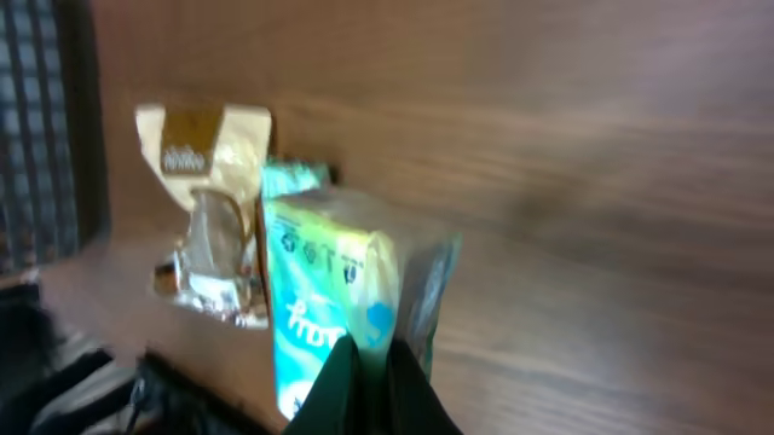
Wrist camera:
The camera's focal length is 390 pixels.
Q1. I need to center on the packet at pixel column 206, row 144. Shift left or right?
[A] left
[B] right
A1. A

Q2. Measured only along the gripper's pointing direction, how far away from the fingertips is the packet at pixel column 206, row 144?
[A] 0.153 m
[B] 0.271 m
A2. B

